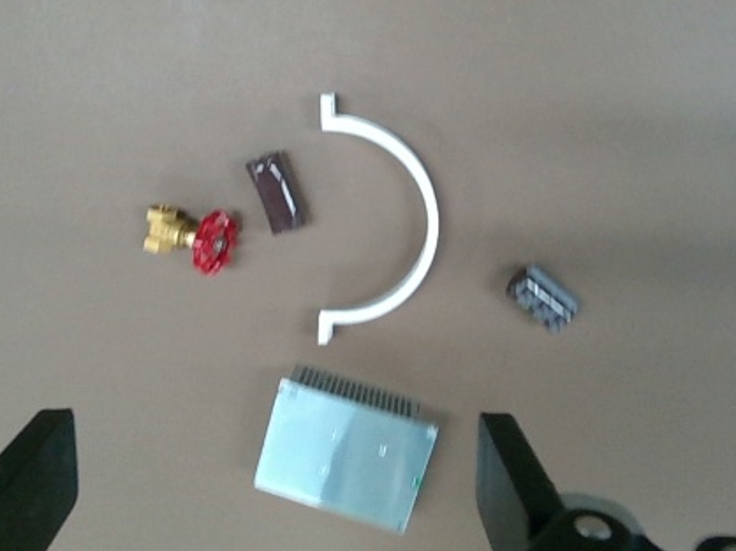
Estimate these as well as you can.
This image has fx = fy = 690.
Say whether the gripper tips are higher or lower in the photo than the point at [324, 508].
In the photo, the gripper tips appear higher than the point at [324, 508].

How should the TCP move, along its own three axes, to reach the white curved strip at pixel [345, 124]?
The hand-frame displacement from the fingertips to the white curved strip at pixel [345, 124] is 1.2 inches to the right, 3.2 inches up and 14.6 inches forward.

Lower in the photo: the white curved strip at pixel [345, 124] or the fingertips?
The fingertips are lower in the photo.

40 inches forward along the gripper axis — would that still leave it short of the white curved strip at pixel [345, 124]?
no

